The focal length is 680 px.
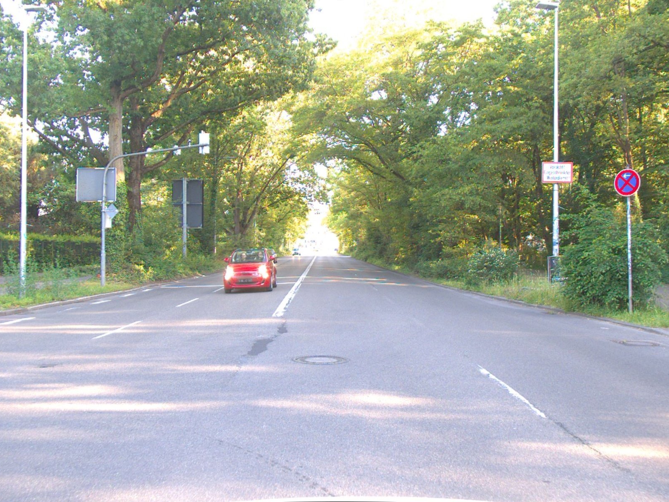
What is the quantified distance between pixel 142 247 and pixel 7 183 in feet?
76.9

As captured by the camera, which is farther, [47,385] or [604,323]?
[604,323]

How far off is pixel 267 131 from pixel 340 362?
59.5m

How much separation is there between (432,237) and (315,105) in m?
12.5

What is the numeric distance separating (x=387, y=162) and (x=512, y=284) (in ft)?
73.1

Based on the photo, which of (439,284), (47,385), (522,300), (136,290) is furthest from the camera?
(439,284)

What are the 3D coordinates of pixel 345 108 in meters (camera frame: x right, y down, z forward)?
(0.69, -8.23, 41.05)

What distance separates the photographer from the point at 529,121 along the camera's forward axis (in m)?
31.9

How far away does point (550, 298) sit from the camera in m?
19.2

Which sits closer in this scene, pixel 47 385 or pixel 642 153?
pixel 47 385

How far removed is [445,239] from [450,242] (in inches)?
143

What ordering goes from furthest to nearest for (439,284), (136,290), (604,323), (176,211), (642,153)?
(642,153) > (176,211) > (439,284) > (136,290) > (604,323)

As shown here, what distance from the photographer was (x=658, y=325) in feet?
44.3

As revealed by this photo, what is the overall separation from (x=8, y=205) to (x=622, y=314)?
170ft

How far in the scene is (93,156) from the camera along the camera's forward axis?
33.0m

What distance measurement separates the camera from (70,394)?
720 centimetres

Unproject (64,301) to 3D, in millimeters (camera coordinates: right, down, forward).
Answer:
(-8513, 1518, 21312)

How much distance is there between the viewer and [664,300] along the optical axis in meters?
18.6

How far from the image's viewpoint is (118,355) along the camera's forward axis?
9825 millimetres

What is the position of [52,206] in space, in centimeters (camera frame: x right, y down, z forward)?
(-2067, -309, 4963)

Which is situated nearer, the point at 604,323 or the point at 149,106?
the point at 604,323

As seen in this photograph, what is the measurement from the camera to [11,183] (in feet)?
157

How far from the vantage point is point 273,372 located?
8106 mm
